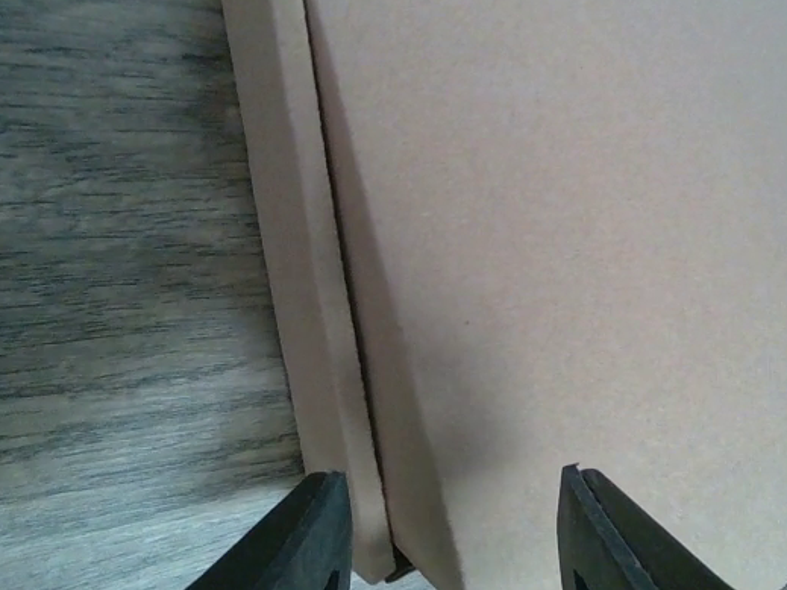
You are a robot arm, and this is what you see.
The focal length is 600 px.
<question>how far till the fingertips are even with the paper box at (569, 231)
Reply in plain English.</question>
<answer>About 4.6 cm, forward only.</answer>
<question>How far should the hand move laterally to line up with the paper box? Reply in plain English.</question>
<answer>Maybe 2.4 cm to the right.</answer>
<question>Along the gripper frame's vertical axis, how far is the paper box from where the gripper points? Reply in plain English.</question>
<answer>3.0 cm up in the tool frame.</answer>
